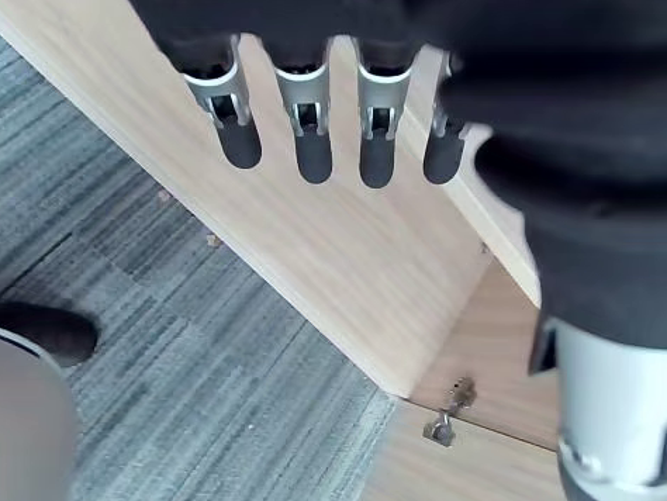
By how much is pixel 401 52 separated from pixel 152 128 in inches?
19.65

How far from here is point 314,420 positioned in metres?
0.659

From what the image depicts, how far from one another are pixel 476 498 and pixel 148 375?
0.431 meters

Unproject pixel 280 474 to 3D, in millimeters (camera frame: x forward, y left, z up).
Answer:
(627, 76, -327)

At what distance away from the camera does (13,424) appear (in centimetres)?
19.3

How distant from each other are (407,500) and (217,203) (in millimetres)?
470

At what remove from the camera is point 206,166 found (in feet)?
1.871

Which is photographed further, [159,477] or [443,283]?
[443,283]

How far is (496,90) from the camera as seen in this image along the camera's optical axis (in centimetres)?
4.6

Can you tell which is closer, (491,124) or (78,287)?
(491,124)

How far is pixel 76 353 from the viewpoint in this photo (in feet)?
1.713

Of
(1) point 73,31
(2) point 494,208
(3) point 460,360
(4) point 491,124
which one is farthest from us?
(3) point 460,360

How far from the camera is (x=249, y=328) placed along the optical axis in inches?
24.73

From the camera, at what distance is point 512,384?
54.4 cm

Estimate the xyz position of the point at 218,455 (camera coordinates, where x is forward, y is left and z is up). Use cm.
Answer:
(59.1, 15.5, -27.8)

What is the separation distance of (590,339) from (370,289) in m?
0.611

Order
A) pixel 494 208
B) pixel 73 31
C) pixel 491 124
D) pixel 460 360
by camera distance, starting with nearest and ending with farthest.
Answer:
pixel 491 124
pixel 494 208
pixel 73 31
pixel 460 360

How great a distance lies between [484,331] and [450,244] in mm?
169

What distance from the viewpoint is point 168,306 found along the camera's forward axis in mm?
581

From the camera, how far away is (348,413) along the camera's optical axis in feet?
2.257

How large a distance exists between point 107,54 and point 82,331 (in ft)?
1.078

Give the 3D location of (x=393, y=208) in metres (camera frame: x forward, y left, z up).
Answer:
(0.691, -0.098, 0.068)

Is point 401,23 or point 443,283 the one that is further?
point 443,283
